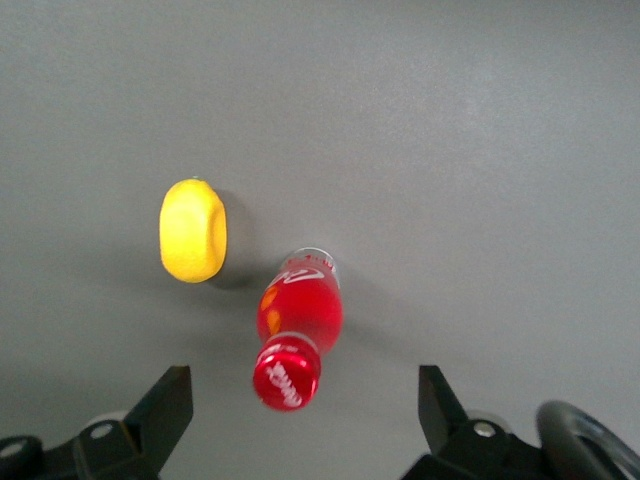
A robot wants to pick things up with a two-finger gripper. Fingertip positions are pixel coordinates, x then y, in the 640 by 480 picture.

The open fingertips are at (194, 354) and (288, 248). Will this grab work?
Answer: No

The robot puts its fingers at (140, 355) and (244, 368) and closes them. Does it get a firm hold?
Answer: No

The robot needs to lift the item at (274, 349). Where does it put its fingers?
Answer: [[239, 339], [343, 357]]

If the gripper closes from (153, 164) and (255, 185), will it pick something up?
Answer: No

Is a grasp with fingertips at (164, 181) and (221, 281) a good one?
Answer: Yes

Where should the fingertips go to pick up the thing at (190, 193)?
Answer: [[195, 172], [198, 286]]

